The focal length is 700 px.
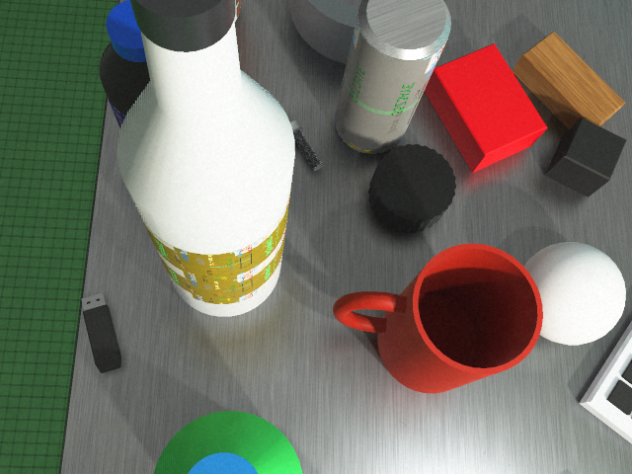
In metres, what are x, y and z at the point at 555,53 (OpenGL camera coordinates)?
(0.178, 0.136, -0.522)

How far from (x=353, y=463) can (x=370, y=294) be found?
12.9 centimetres

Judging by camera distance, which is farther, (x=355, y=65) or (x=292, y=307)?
(x=292, y=307)

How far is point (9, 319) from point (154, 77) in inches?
50.69

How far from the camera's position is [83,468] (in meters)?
0.43

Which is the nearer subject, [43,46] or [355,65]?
[355,65]

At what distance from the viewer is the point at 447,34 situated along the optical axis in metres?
0.40

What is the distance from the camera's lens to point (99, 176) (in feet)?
1.61

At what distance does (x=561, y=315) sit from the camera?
43.0 cm

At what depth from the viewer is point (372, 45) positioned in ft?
1.28

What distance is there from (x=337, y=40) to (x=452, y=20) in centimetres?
10.6

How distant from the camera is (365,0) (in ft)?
1.30

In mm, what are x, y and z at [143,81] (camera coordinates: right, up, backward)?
(-95, 85, -387)

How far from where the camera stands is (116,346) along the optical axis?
0.45 m

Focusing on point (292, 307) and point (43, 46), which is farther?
point (43, 46)

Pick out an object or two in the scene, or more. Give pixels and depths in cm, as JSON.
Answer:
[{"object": "bottle", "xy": [207, 158], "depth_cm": 26.2}, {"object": "cap", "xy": [412, 188], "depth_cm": 47.8}, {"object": "block", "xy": [566, 83], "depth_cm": 51.5}, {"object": "cube", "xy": [586, 157], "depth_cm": 48.6}]

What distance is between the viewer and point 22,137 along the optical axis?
149.1 centimetres

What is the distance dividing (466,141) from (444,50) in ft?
0.29
